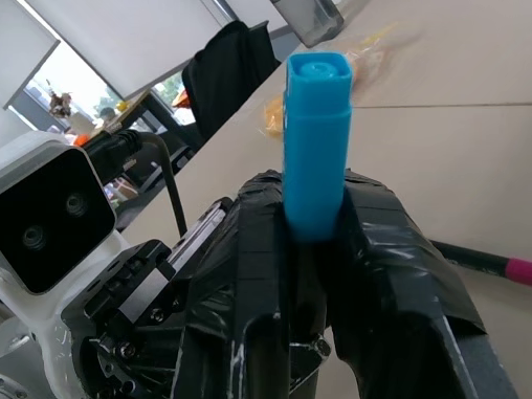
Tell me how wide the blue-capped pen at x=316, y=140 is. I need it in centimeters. 1.1 centimetres
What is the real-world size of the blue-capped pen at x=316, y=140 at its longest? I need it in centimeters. 3.3 centimetres
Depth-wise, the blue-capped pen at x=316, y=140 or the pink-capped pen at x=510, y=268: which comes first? the blue-capped pen
